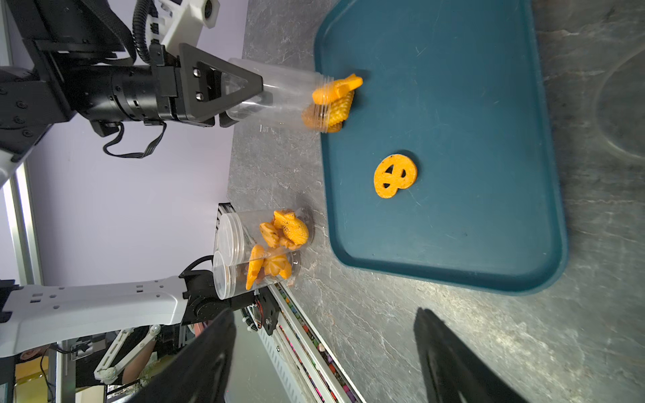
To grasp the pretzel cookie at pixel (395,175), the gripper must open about 4.6 cm.
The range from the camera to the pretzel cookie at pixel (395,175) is 22.9 cm.
